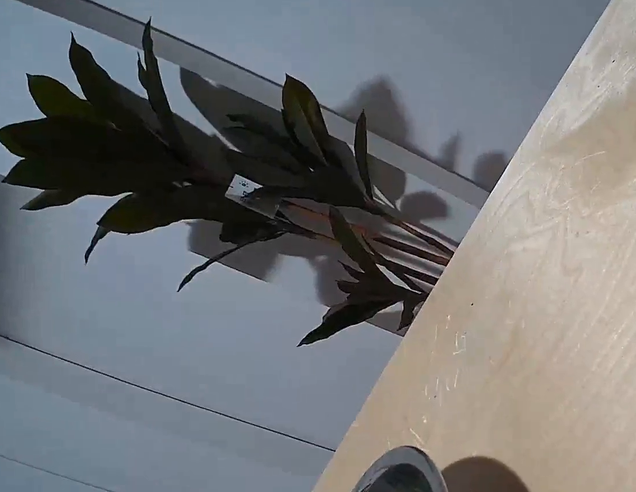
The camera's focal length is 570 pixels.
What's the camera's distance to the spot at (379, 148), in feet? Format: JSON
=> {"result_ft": 5}
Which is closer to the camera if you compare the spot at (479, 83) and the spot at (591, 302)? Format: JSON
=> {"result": "spot at (591, 302)"}
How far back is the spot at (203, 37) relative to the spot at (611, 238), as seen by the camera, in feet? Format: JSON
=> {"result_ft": 5}
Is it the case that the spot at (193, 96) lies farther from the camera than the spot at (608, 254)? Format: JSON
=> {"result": true}
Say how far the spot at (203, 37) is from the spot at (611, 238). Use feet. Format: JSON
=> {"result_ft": 5}
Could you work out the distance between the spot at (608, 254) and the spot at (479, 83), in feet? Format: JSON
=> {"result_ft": 5}
